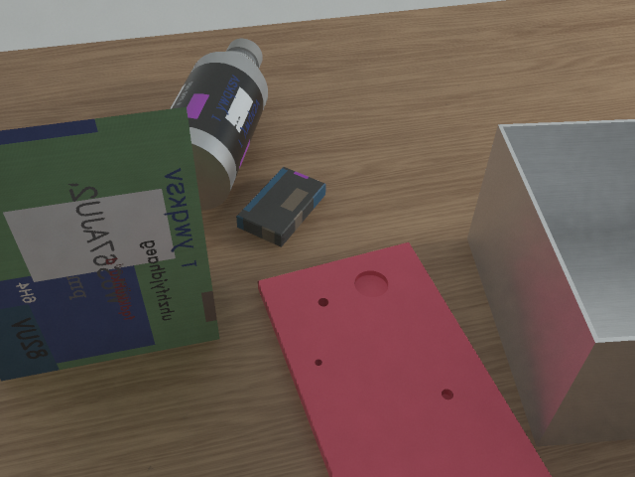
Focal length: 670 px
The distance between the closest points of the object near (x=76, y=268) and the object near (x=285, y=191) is 4 cm.
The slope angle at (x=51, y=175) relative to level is 90°.
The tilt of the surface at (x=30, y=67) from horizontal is 0°.
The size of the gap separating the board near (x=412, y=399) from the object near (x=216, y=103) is 7 cm.
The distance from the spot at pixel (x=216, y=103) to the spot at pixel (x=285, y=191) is 8 cm.
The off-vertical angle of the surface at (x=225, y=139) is 40°.
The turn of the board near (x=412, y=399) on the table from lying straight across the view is 70°.
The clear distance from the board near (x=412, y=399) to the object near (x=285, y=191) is 3 cm.
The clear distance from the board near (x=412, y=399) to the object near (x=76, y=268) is 3 cm.
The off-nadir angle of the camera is 43°.
